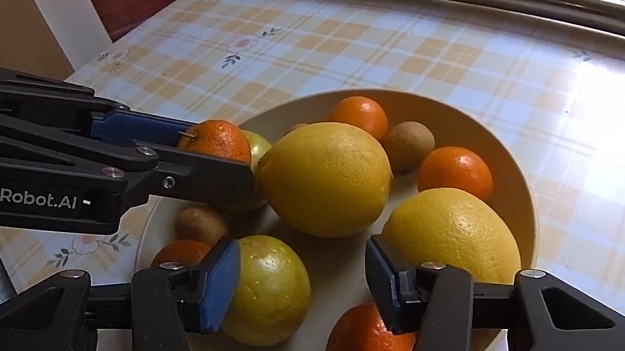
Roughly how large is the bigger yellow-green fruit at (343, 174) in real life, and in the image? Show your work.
Physical span ≈ 6.0 cm
Opposite edges: (267, 200), (388, 160)
Span in the image = sqrt((388 - 267)^2 + (200 - 160)^2) = 127 px
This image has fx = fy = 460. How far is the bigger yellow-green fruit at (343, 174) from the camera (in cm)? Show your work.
Distance = focal length * physical span / span in the image = 460 * 6.0 / 127 = 21.7 cm
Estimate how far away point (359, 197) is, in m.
0.202
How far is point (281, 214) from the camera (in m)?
0.217
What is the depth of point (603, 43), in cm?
29.6
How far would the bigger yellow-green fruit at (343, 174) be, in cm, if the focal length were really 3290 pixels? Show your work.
Distance = focal length * physical span / span in the image = 3290 * 6.0 / 127 = 155.4 cm
